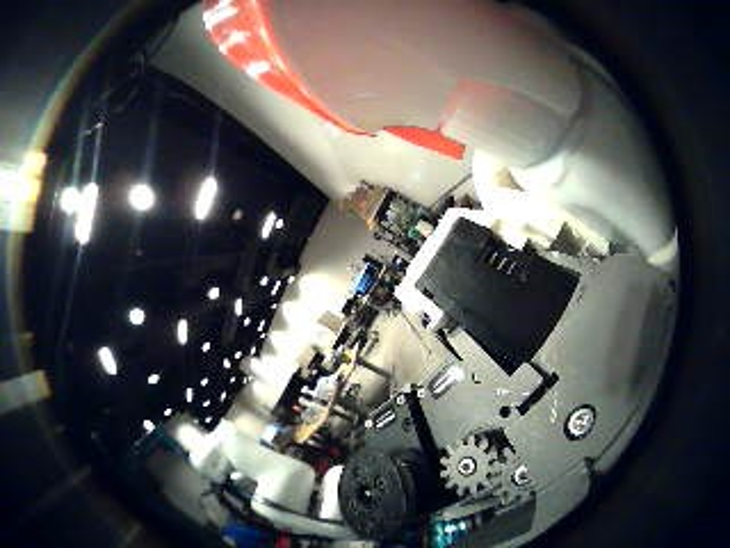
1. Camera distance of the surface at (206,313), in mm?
about 3208 mm
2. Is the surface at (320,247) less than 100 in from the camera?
no
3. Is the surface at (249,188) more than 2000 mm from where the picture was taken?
yes
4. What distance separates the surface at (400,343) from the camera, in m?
about 2.815 m
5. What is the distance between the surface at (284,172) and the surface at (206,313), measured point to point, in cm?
about 394.9 cm
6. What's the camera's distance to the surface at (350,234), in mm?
about 5925 mm
